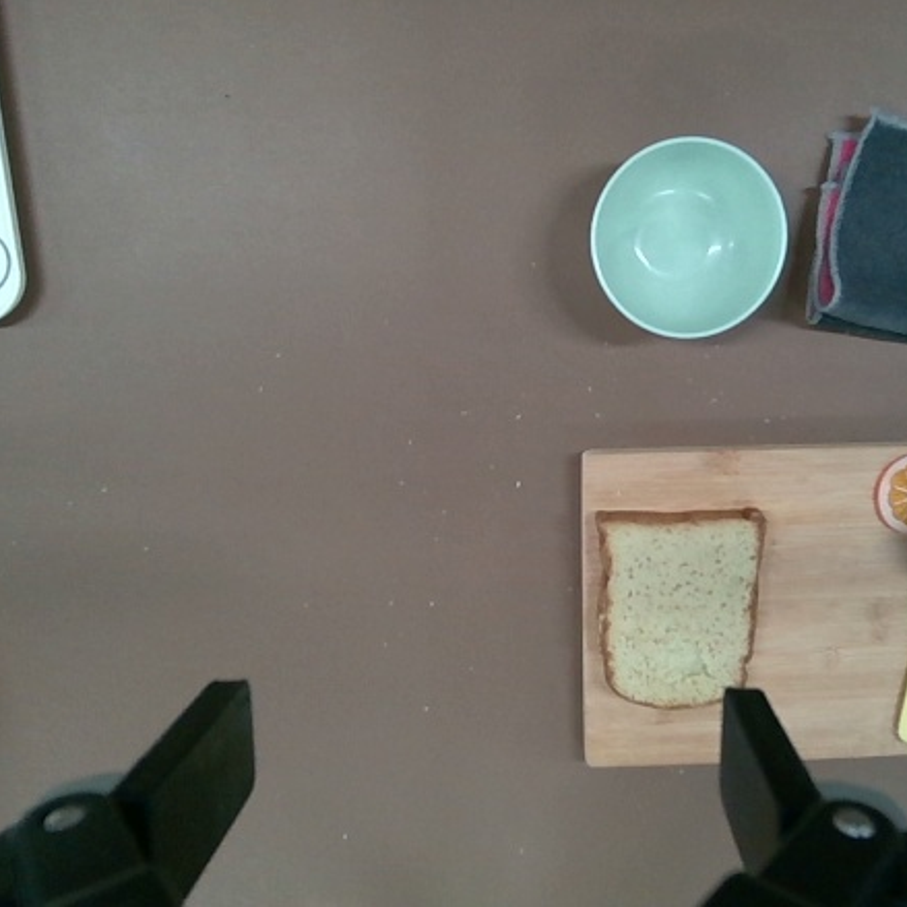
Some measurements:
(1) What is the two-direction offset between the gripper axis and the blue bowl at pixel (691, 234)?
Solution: 10.9 cm right, 13.5 cm up.
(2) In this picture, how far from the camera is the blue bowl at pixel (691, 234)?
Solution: 52.3 cm.
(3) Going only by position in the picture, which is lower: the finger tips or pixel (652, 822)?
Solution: Pixel (652, 822).
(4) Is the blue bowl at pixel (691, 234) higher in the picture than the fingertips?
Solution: Yes.
